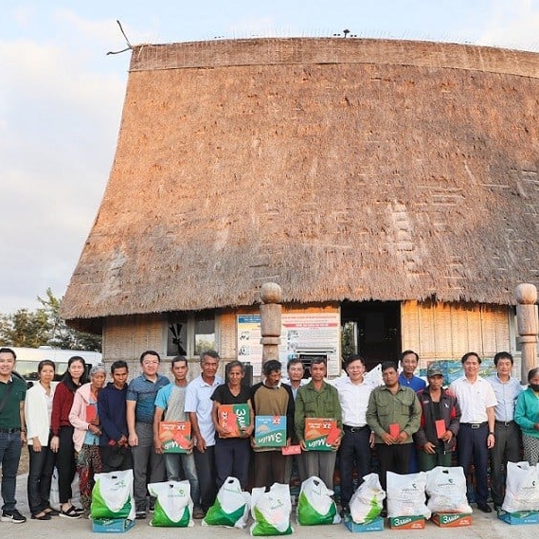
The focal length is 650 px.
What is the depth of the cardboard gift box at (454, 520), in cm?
549.2
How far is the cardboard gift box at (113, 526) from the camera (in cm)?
541.8
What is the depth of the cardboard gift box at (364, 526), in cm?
537.9
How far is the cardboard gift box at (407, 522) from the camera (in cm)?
541.4
